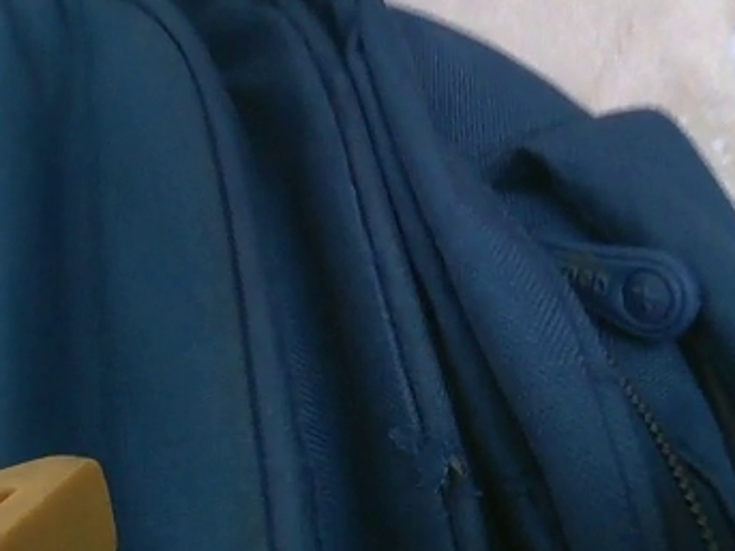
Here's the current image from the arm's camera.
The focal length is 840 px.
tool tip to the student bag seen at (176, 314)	0.06 metres.
